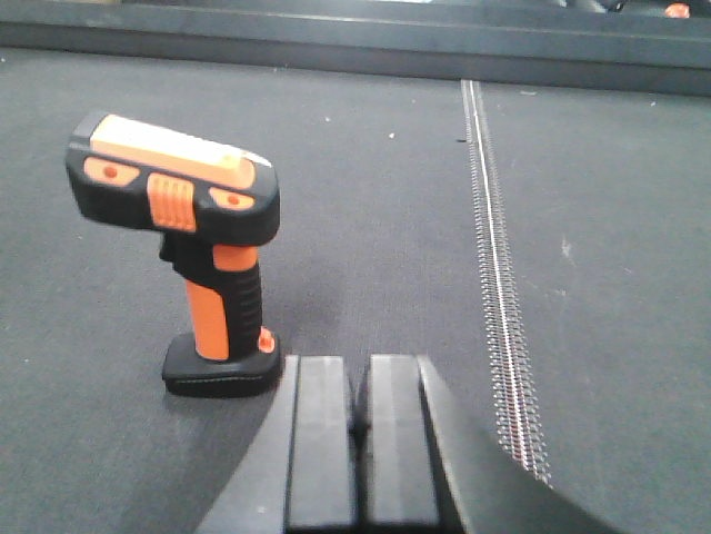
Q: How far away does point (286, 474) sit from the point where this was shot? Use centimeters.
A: 7.9 cm
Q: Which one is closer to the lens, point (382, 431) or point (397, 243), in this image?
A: Point (382, 431)
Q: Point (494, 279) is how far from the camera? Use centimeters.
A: 47.6 cm
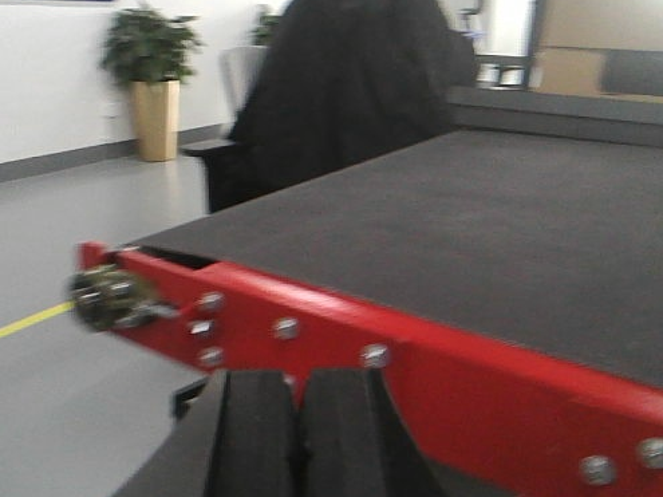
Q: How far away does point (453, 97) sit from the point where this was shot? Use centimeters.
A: 113.6 cm
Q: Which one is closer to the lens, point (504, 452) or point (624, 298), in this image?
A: Point (504, 452)
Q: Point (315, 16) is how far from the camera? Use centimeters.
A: 172.2 cm
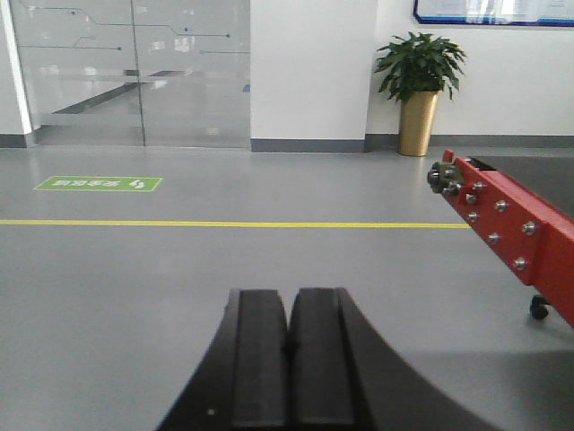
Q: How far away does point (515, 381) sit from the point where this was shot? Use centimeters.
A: 132.2 cm
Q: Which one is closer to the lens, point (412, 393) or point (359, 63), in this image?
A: Point (412, 393)
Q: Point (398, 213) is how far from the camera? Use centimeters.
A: 248.3 cm
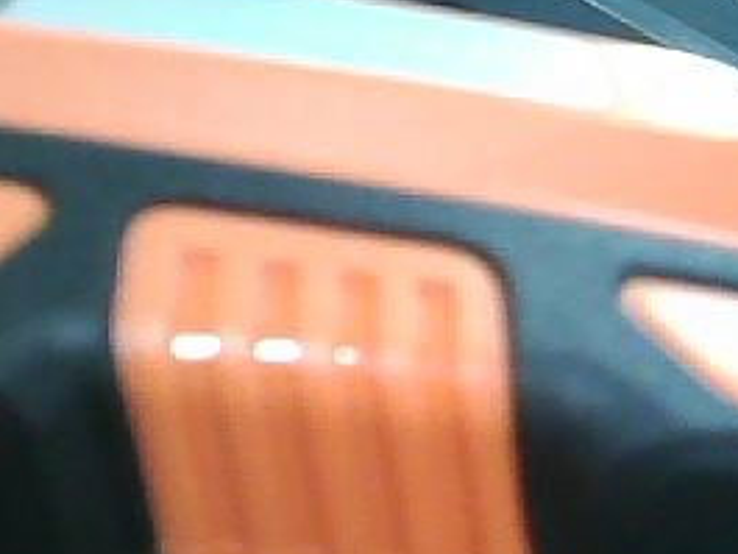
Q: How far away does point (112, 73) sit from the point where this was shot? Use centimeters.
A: 8.1 cm
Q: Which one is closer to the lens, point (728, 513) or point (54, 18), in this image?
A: Point (728, 513)
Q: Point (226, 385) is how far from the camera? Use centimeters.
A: 6.5 cm
